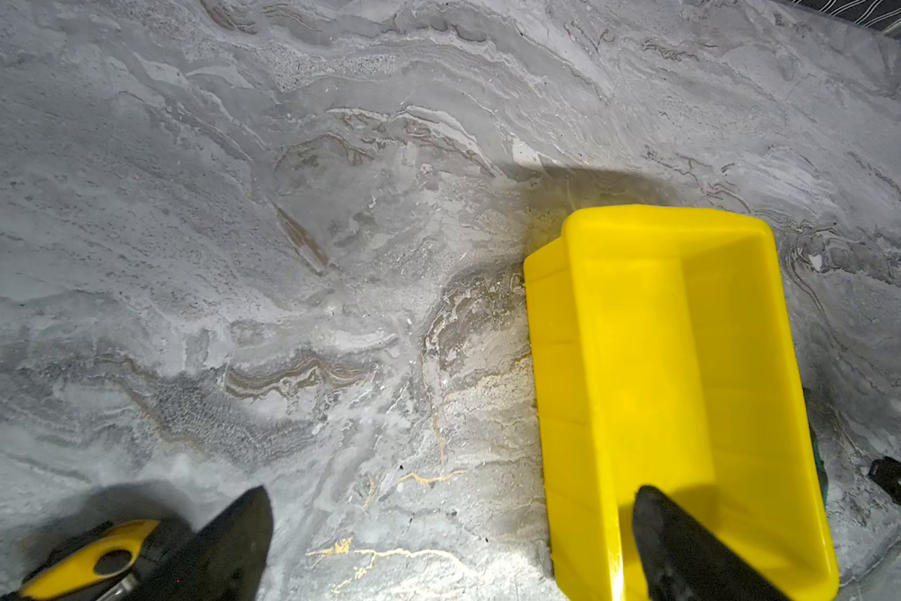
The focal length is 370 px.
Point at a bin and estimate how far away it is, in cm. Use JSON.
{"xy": [670, 359], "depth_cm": 31.9}
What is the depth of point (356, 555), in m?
0.226
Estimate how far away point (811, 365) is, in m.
0.380
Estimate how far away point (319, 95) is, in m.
0.261
